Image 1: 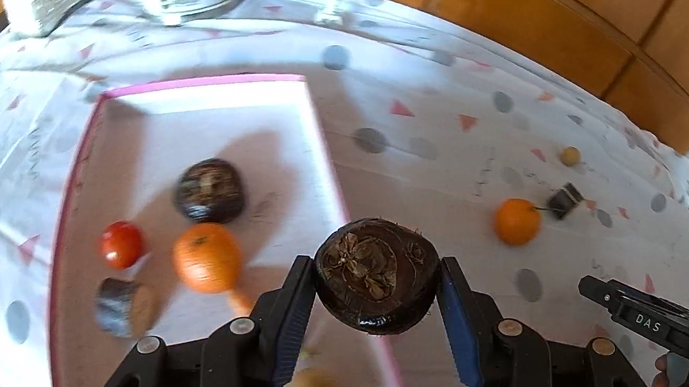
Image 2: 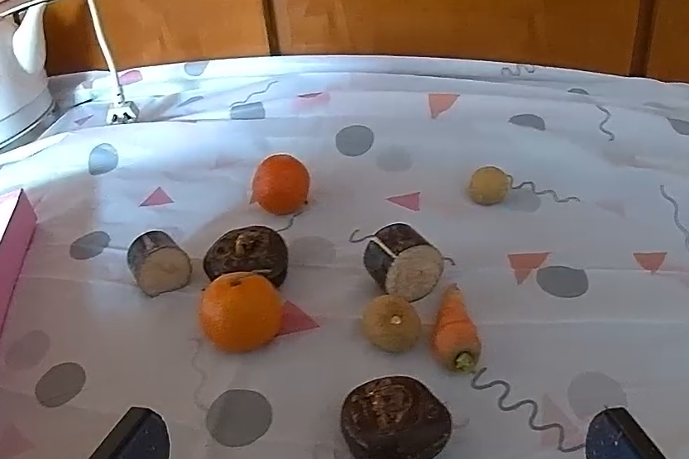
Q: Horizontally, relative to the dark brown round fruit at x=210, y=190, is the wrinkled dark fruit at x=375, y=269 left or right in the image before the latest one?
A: right
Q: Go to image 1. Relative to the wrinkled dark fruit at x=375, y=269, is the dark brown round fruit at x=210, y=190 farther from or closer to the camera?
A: farther
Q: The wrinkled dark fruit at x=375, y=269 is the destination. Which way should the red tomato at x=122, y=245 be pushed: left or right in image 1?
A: right
